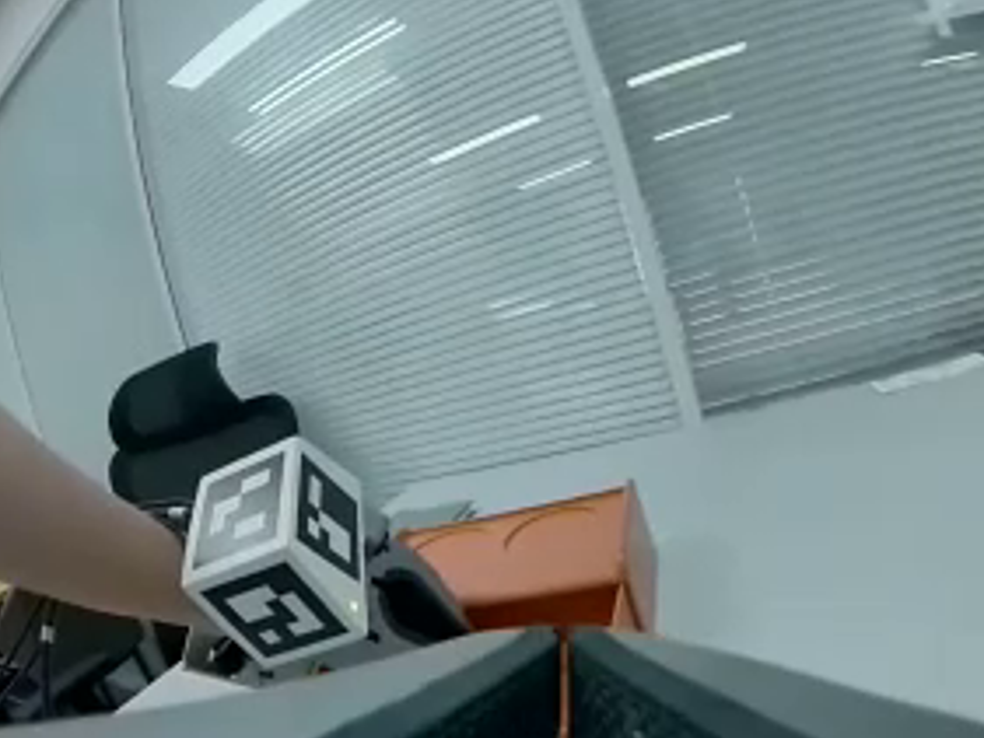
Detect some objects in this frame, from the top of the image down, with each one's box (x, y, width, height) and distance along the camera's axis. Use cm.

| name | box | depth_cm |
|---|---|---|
| black office chair | [109, 343, 189, 322] | 95.8 |
| orange box | [399, 486, 256, 144] | 36.5 |

